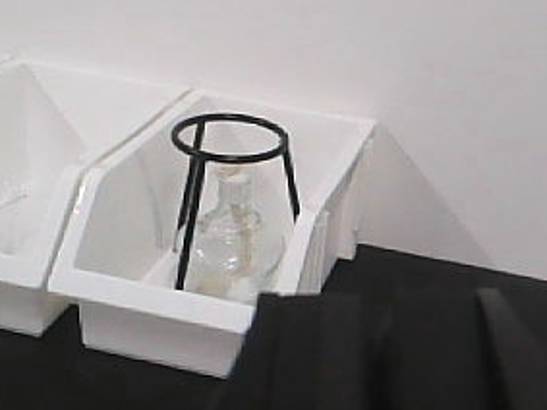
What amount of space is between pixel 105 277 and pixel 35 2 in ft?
0.994

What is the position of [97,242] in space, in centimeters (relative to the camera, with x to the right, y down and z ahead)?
(-11.3, 2.3, 64.6)

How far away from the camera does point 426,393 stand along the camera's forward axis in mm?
94

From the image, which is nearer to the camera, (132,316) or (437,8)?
(132,316)

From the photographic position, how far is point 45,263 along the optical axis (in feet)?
2.044

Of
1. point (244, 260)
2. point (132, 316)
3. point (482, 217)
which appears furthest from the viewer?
point (482, 217)

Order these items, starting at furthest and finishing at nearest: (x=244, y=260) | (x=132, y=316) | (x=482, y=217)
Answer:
(x=482, y=217) → (x=244, y=260) → (x=132, y=316)

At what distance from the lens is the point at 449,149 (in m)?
0.751

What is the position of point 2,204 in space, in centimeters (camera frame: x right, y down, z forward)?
(-21.5, -0.3, 80.3)

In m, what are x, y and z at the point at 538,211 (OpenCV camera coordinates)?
(0.210, 0.006, 0.749)

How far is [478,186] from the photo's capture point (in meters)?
0.757

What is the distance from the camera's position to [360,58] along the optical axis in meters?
0.743

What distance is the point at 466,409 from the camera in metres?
0.092

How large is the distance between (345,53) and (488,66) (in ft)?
0.369

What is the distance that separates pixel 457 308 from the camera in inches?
4.21

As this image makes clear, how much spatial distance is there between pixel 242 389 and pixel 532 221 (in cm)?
69.0

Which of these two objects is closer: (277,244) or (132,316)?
(132,316)

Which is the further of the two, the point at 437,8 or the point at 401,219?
the point at 401,219

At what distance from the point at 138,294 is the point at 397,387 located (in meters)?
0.519

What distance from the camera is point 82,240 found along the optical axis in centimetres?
62.5

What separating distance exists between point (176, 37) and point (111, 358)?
10.70 inches

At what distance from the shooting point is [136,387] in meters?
0.622

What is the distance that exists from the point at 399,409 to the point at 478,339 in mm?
15
